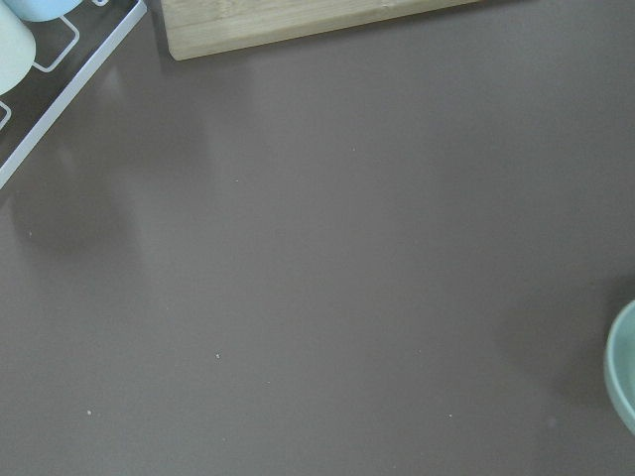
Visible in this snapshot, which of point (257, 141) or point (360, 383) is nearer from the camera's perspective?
point (360, 383)

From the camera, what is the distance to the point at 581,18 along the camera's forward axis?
1.310 feet

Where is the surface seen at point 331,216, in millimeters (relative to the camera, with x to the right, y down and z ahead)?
(11, -20, 381)

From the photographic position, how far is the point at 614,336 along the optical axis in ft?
1.16

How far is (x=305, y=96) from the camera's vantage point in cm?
39.5

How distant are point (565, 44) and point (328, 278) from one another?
287 millimetres

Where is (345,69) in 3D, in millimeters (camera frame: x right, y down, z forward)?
(24, -147, 397)

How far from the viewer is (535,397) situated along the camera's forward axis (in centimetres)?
36.0

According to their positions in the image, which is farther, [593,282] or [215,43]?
[215,43]

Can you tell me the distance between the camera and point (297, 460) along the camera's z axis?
1.175ft

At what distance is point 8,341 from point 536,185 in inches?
17.73

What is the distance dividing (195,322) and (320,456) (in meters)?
0.14

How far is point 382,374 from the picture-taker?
365mm

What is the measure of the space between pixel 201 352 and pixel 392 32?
0.32m

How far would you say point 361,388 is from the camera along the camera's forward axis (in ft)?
1.19

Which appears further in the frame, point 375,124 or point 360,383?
point 375,124

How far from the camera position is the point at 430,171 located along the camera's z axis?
1.261 ft

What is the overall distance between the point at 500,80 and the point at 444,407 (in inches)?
10.81

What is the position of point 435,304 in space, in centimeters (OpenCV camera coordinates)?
(9.4, 5.2, 37.1)

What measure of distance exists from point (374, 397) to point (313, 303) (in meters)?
0.09

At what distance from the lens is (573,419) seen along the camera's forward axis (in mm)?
358
